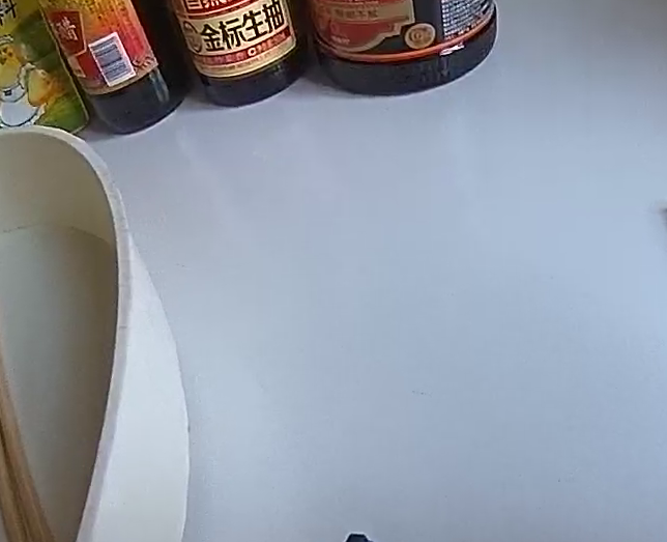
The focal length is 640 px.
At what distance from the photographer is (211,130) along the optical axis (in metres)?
0.351

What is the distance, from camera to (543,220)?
0.259m

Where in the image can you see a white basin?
(131, 358)

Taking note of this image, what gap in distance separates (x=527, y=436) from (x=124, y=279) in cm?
14.2

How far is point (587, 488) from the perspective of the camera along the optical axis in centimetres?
18.9

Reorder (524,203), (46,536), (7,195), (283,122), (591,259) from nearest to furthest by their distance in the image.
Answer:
(46,536) < (591,259) < (524,203) < (7,195) < (283,122)

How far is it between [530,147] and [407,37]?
8.2cm

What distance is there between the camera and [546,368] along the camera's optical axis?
0.219m

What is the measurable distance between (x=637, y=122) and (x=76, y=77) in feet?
1.015

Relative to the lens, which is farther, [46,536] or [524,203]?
[524,203]

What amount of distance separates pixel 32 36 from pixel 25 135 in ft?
0.458

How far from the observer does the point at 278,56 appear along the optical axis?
13.24 inches

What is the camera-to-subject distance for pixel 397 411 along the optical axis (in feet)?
0.733

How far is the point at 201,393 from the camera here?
0.249 meters

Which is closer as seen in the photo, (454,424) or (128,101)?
(454,424)

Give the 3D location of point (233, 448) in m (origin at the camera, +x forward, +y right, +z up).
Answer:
(0.232, -0.040, -0.064)

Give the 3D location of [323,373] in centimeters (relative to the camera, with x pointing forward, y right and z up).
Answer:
(24.0, -0.4, -3.8)

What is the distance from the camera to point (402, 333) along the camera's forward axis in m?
0.242
